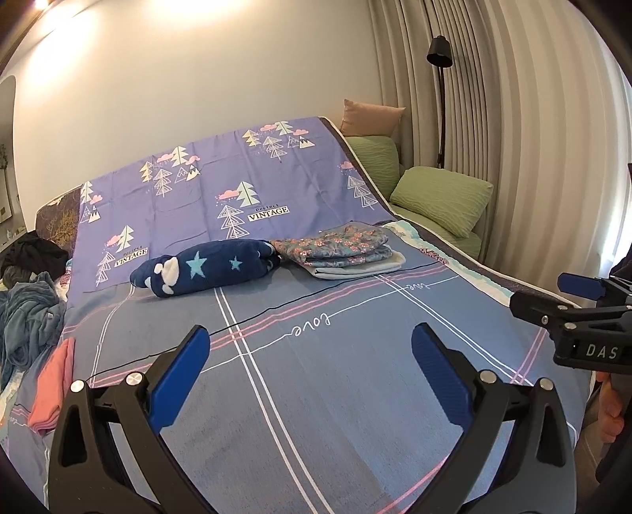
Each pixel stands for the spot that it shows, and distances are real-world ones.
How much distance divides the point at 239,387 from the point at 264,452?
9.9cm

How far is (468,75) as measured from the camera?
73.8cm

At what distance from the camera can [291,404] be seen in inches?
9.77

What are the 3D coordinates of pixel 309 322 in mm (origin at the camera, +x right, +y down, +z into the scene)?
(-7, 105, 380)

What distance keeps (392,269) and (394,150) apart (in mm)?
1099

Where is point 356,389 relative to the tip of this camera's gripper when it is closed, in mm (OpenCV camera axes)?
(53, 127, 131)

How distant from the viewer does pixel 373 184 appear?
1153mm

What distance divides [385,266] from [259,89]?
128.4cm

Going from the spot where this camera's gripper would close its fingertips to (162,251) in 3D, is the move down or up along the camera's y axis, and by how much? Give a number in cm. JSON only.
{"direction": "up", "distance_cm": 5.6}

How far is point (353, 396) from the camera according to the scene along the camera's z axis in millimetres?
253

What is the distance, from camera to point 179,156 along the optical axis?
104.5cm

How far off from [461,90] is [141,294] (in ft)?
5.054

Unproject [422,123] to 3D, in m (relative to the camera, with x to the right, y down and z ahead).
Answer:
(0.648, -0.795, 1.180)

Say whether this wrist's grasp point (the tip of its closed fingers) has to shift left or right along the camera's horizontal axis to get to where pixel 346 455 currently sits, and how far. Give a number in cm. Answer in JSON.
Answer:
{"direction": "right", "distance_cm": 3.4}

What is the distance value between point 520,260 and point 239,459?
1.294m

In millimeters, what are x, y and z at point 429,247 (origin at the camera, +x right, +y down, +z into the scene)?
(371, -30, 714)

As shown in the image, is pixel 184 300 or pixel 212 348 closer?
pixel 212 348

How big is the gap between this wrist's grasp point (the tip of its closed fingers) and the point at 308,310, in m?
0.280

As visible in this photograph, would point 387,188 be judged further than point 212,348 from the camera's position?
Yes

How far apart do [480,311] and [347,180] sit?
87.8 cm

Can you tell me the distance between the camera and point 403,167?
4.720 ft

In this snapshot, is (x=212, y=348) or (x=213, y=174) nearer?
(x=212, y=348)

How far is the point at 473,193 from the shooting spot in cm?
84.4

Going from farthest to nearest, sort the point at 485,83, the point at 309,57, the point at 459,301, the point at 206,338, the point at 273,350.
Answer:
1. the point at 309,57
2. the point at 485,83
3. the point at 459,301
4. the point at 273,350
5. the point at 206,338

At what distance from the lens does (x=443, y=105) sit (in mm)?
993

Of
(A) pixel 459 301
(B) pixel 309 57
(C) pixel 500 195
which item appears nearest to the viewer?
(A) pixel 459 301

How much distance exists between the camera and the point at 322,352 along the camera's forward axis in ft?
1.060
